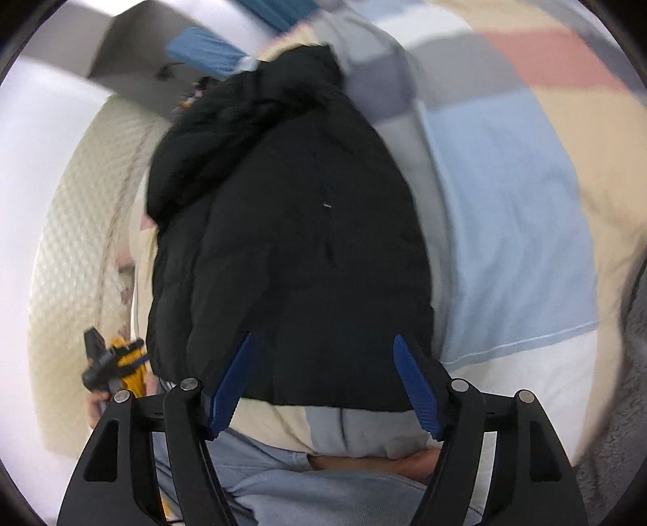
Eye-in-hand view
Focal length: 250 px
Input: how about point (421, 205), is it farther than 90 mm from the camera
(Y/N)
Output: Y
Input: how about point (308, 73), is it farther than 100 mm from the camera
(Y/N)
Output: Y
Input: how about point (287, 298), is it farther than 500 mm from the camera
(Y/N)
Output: N
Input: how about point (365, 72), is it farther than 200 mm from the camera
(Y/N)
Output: Y
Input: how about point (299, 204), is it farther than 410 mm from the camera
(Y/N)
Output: N
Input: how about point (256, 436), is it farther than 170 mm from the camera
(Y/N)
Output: Y
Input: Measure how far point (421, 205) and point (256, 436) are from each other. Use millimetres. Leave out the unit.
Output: 345
